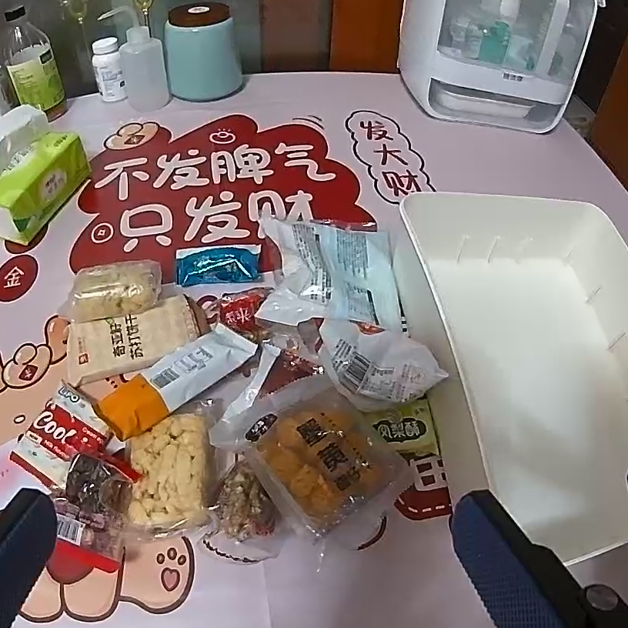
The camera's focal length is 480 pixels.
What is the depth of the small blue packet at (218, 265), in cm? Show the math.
Physical size ≈ 7.8 cm
Opposite edges: (175, 268), (258, 263)
Size in pixels = √((258 - 175)² + (268 - 263)²) = 83 px
Distance = focal length · physical size / size in pixels = 480 · 7.8 / 83 = 45.1 cm
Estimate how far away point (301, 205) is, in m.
0.492
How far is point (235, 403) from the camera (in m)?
0.367
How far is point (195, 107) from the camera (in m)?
0.612
